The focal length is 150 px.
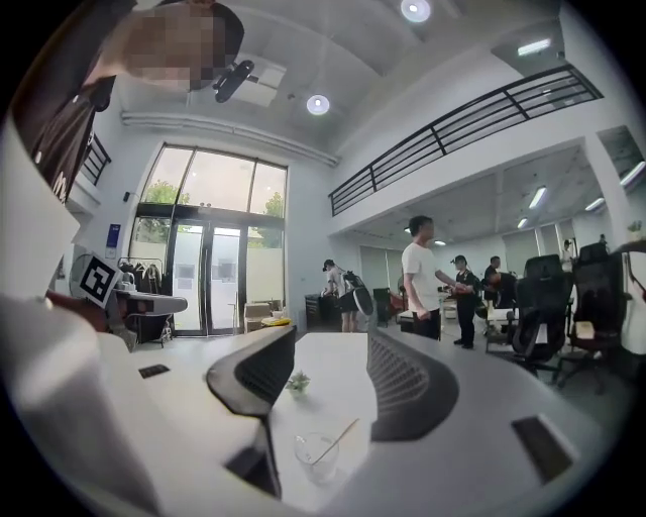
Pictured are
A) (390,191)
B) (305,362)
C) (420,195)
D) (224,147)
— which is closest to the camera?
(305,362)

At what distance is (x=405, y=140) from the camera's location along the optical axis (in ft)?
7.810

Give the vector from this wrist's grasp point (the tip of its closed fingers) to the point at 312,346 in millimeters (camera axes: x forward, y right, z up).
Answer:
(769, -91, -522)

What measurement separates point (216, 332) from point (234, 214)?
2.663 m

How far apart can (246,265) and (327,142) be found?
471.4cm

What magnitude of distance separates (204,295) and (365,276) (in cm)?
448.7

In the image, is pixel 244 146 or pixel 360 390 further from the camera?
pixel 244 146

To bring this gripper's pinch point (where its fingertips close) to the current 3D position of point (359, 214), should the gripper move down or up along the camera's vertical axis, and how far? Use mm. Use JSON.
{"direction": "up", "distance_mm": 953}

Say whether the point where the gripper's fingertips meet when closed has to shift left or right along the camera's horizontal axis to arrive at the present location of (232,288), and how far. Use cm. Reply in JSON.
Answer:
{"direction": "left", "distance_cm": 207.4}

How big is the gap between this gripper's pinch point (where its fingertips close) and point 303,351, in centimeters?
87.5

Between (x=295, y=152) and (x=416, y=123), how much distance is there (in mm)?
3365

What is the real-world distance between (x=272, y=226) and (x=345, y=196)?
2.091 metres

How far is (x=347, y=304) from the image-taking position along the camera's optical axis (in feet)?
7.272

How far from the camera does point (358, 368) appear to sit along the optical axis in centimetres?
59.3

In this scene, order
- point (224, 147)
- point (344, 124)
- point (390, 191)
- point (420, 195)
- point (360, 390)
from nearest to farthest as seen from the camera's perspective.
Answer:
1. point (360, 390)
2. point (420, 195)
3. point (390, 191)
4. point (224, 147)
5. point (344, 124)

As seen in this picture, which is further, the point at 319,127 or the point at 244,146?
the point at 319,127

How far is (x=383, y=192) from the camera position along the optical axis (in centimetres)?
274.9

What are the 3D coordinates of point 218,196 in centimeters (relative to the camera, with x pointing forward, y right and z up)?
(310.5, -265.0, 142.9)

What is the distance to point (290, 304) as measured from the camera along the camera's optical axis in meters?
3.390

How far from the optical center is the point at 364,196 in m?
3.453

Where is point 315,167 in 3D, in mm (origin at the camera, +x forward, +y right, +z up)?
(4489, -404, 2828)

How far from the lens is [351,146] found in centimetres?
389.1

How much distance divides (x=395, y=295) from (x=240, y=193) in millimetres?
5736

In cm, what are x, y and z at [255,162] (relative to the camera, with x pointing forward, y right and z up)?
(370.6, -204.5, 264.7)

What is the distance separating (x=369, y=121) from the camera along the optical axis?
3.098 metres

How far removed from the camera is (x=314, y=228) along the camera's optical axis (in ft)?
13.408

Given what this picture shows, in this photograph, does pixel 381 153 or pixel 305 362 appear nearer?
pixel 305 362
